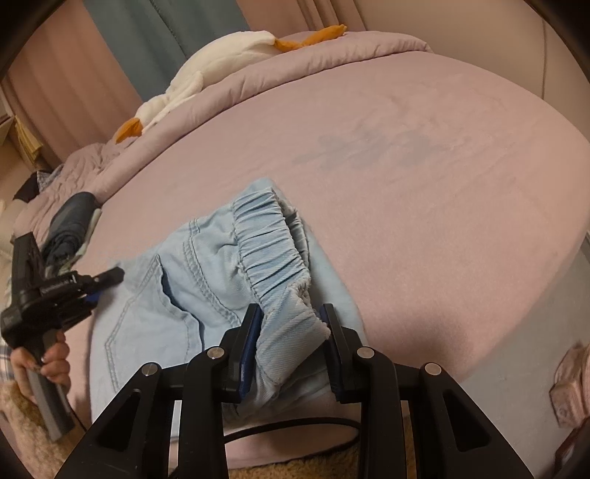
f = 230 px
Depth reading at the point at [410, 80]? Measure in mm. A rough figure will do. 294mm
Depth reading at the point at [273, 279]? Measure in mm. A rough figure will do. 117mm
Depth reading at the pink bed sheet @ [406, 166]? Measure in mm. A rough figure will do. 178mm
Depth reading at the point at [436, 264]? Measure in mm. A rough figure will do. 125mm
